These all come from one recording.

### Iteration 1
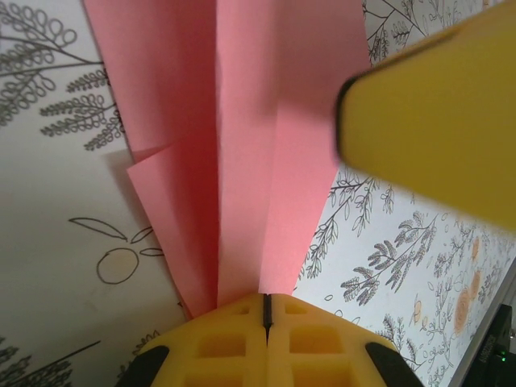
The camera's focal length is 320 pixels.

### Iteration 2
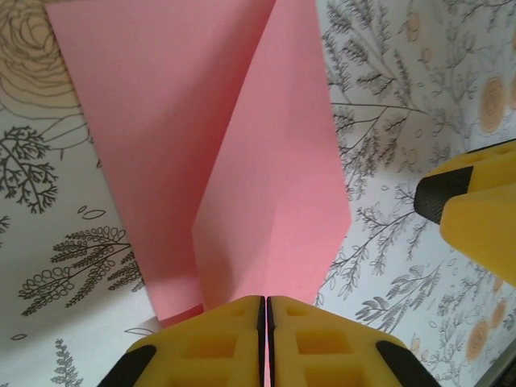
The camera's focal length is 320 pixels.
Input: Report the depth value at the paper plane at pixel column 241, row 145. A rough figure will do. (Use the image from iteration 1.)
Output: 3 inches
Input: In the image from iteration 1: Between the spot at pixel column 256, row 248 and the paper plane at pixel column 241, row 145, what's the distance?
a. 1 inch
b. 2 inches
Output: a
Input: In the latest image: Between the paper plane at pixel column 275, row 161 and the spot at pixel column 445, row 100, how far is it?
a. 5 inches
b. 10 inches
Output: a
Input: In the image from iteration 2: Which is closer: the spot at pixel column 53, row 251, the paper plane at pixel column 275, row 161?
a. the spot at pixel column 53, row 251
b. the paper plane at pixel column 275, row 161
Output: a
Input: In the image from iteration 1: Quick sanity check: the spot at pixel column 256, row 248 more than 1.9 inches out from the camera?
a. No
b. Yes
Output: b
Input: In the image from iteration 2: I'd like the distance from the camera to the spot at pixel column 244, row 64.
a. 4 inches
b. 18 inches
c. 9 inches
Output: a
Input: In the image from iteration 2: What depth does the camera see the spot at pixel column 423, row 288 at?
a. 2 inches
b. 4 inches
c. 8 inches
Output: c
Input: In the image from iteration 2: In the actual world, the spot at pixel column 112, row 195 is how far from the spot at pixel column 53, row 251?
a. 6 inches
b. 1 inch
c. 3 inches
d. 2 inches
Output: b
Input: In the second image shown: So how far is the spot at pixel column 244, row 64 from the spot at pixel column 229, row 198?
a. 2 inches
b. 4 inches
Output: a
